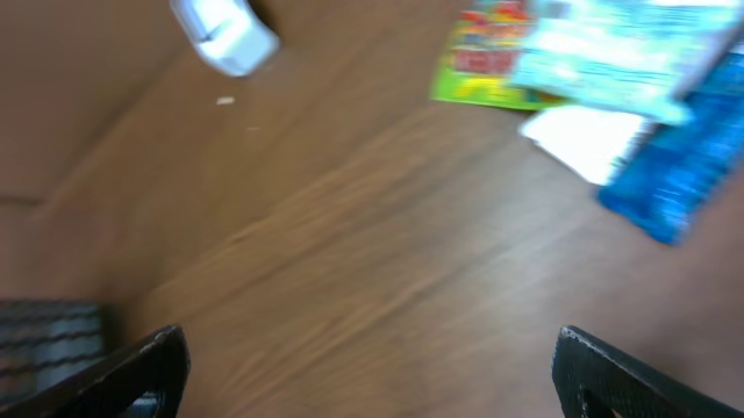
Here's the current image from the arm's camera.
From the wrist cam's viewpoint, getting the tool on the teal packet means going up.
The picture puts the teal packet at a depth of 0.259 m.
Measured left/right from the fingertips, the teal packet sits 0.171 m right.
